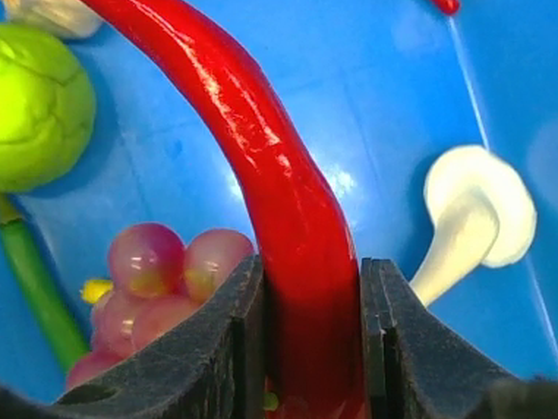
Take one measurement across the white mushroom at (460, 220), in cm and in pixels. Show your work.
Physical size ≈ 5.4 cm
Endpoints: (433, 165), (482, 264)
Size in the image = √((482 − 433)² + (264 − 165)²) = 110 px
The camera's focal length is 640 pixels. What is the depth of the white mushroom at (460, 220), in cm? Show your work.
Depth = focal length × physical size / size in the image = 640 × 5.4 / 110 = 31.4 cm
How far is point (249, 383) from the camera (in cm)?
8.8
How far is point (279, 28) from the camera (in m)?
0.310
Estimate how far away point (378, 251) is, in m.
0.320
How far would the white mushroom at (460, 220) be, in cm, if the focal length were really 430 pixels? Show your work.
Depth = focal length × physical size / size in the image = 430 × 5.4 / 110 = 21.1 cm
